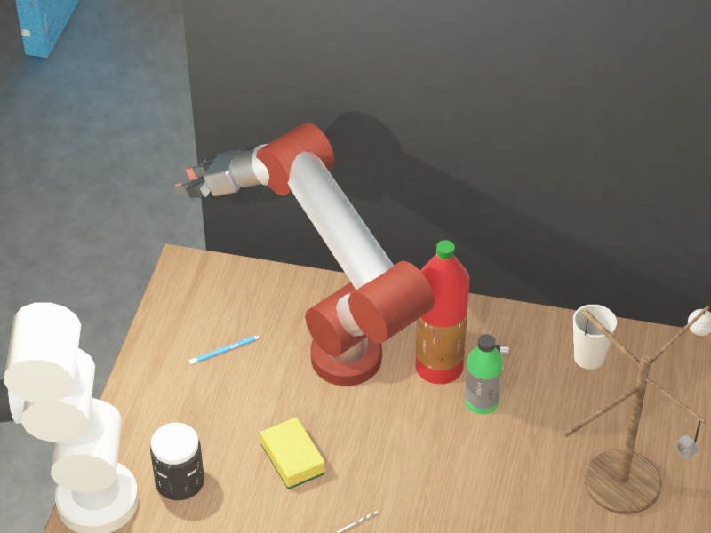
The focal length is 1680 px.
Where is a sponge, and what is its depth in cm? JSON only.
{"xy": [292, 453], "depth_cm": 286.0}
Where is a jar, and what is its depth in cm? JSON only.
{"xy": [177, 461], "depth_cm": 275.8}
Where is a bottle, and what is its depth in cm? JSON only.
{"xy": [443, 319], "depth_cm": 288.3}
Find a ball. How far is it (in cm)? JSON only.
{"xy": [700, 323], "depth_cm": 266.9}
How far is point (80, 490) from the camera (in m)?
2.714
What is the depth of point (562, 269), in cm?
342.9
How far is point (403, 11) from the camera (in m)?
3.041
